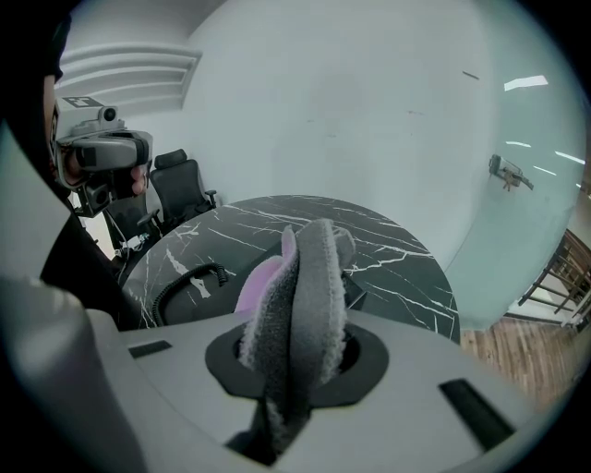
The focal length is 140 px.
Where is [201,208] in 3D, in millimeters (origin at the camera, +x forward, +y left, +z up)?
(1200, 957, 261)

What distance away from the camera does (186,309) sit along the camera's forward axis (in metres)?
0.181

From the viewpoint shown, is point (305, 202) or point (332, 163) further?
point (332, 163)

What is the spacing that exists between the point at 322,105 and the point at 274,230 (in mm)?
682

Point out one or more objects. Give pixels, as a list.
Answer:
- curly cord [189,275]
- phone [211,297]

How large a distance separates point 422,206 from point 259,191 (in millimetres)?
1013

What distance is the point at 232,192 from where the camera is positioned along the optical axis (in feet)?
3.779

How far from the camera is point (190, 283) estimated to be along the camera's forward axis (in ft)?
0.742

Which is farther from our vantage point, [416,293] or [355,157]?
[355,157]

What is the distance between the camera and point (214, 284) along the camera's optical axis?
23.0 centimetres

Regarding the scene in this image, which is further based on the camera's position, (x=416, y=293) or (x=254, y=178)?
(x=254, y=178)

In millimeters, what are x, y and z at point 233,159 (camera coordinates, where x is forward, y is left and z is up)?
(985, 531, 608)

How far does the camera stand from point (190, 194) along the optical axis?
4.031 ft

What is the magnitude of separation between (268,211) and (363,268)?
37.7 cm

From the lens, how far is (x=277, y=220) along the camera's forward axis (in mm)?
440

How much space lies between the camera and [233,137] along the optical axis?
0.890 meters

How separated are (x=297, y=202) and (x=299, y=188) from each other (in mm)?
299

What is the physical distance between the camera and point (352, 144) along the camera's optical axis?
0.585 m
